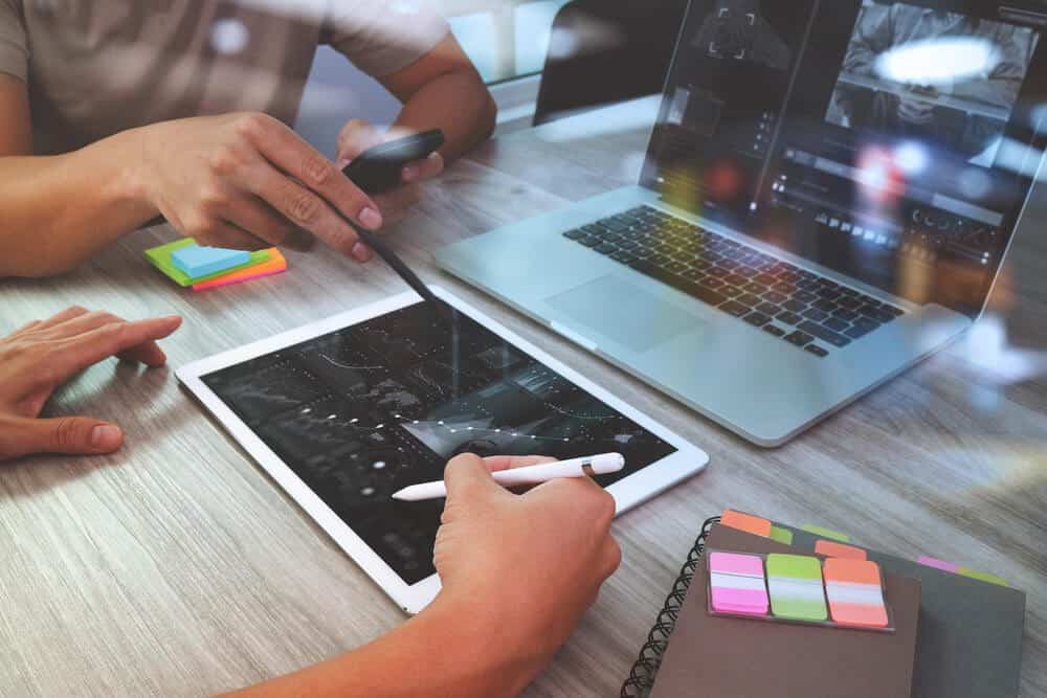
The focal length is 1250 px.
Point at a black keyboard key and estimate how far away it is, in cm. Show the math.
Location: (680, 283)
Endpoints: (632, 263), (722, 301)
Span in pixels = sqrt((722 - 632)^2 + (301 - 263)^2) = 98 px
Actual span: about 7.5 cm
Depth = focal length * actual span / span in pixels = 1250 * 7.5 / 98 = 95.7 cm
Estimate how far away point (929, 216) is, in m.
0.934
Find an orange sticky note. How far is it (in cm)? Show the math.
Location: (247, 272)
Endpoints: (194, 290), (286, 260)
Span in pixels = sqrt((286 - 194)^2 + (290 - 260)^2) = 97 px
Actual span: about 7.6 cm
Depth = focal length * actual span / span in pixels = 1250 * 7.6 / 97 = 97.9 cm
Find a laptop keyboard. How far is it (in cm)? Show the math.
Location: (739, 278)
Endpoints: (566, 231), (874, 329)
Span in pixels = sqrt((874 - 566)^2 + (329 - 231)^2) = 323 px
Actual span: about 24.8 cm
Depth = focal length * actual span / span in pixels = 1250 * 24.8 / 323 = 96.0 cm
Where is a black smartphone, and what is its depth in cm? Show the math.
Location: (391, 161)
Endpoints: (353, 181), (443, 133)
Span in pixels = sqrt((443 - 353)^2 + (181 - 133)^2) = 102 px
Actual span: about 8.0 cm
Depth = focal length * actual span / span in pixels = 1250 * 8.0 / 102 = 98.0 cm
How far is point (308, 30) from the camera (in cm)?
129.5
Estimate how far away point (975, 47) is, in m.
0.908
